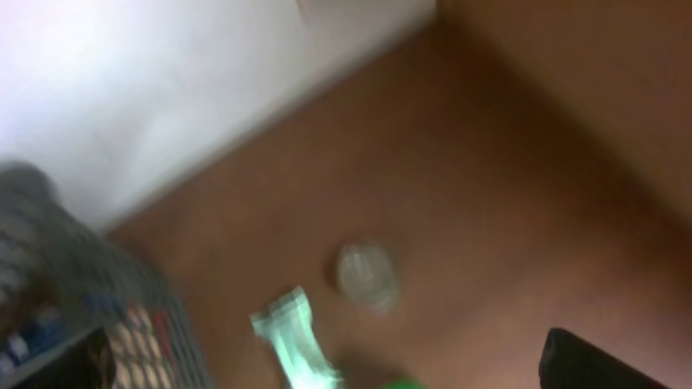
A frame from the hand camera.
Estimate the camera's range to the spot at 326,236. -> 58.2 centimetres
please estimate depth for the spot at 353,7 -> 59.7 centimetres
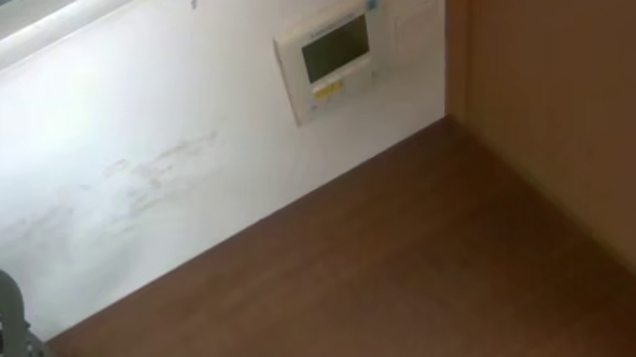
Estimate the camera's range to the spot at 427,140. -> 78.3 centimetres
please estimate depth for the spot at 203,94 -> 55.5 centimetres
